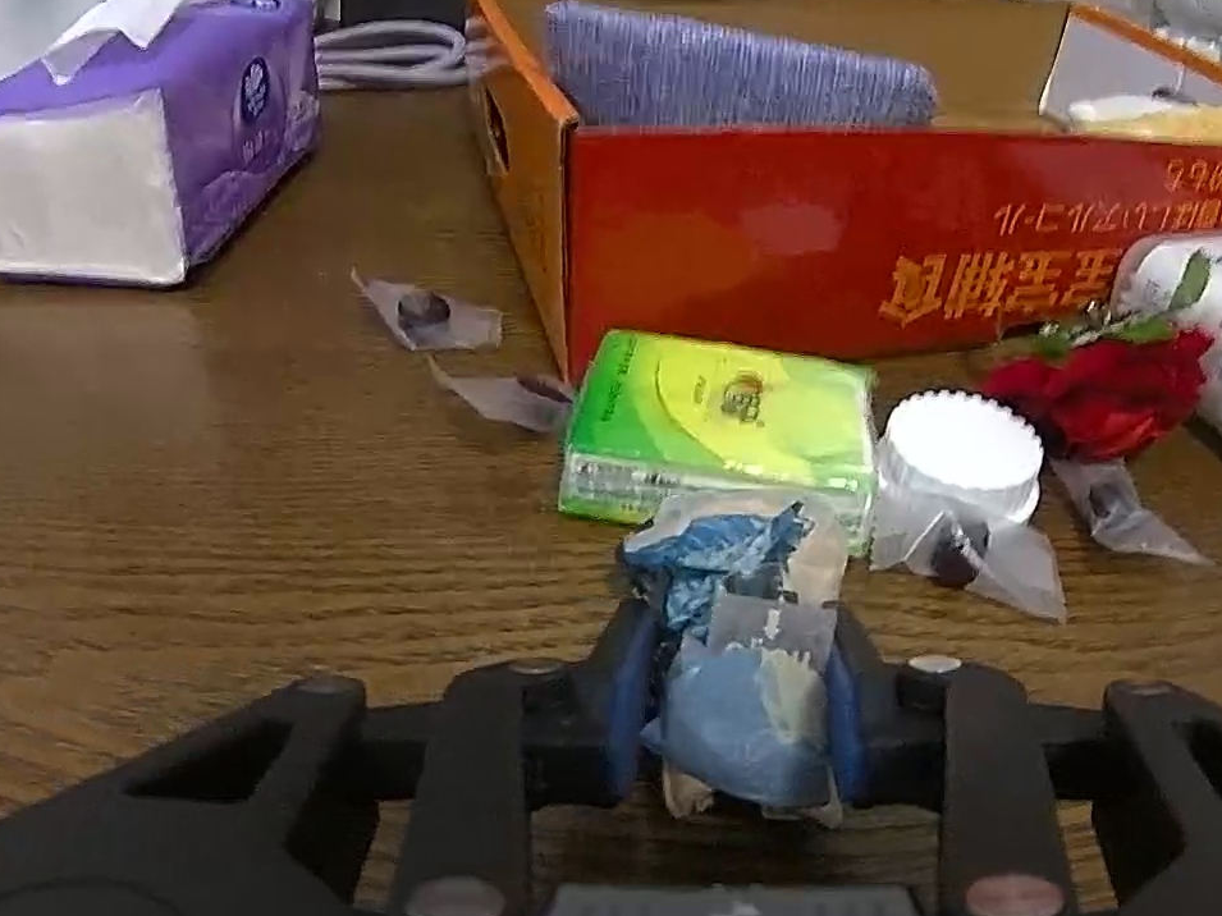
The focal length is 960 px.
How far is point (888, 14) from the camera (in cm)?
42.9
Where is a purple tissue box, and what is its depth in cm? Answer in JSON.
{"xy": [128, 147], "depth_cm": 24.0}
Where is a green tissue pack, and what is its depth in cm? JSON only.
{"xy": [718, 420], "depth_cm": 20.6}
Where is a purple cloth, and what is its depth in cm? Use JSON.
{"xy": [730, 76], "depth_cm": 21.5}
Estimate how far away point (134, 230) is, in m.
0.254
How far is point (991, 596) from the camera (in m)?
0.195
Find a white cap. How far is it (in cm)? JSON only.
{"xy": [959, 452], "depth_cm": 21.2}
